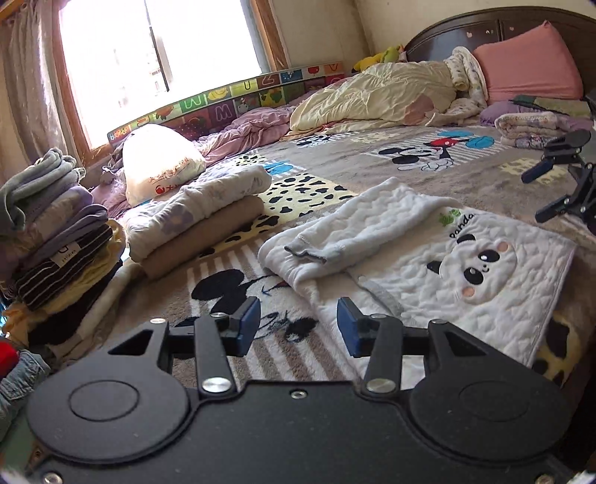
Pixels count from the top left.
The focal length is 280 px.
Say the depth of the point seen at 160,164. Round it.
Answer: about 103 cm
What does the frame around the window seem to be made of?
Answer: Wood
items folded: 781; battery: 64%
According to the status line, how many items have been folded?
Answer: 781 items
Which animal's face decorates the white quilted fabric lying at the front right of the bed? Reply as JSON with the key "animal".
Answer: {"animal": "panda"}
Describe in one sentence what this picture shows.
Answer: A black gripper is in front of a bed covered with a cartoon-print blanket, with folded fabrics, stacked clothes and rumpled bedding on it, beside a bright window.
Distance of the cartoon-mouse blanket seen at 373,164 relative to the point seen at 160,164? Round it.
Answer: about 87 cm
